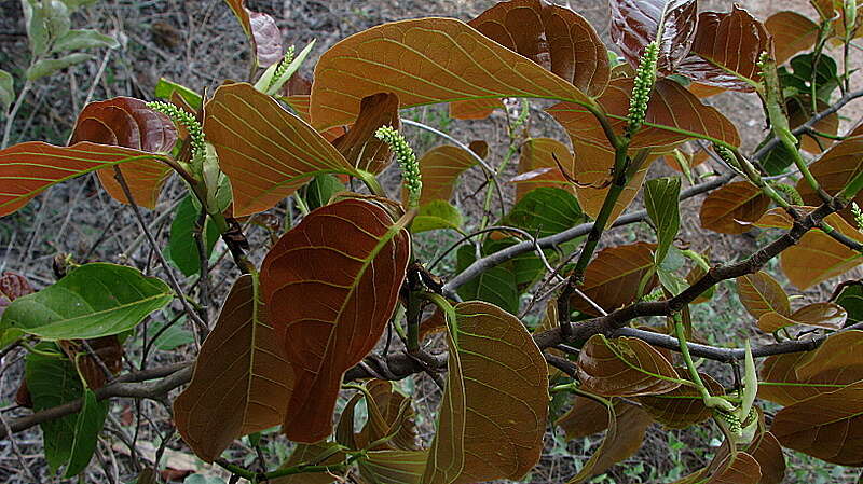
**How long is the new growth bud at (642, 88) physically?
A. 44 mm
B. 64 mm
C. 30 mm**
A. 44 mm

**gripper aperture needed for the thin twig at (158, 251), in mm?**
3 mm

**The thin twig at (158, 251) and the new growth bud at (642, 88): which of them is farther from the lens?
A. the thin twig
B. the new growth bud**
A. the thin twig

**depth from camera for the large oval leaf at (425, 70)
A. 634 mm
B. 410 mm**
B. 410 mm

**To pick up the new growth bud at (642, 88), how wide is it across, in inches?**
0.3 in

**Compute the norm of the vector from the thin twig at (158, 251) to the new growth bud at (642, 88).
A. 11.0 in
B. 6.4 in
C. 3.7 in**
A. 11.0 in

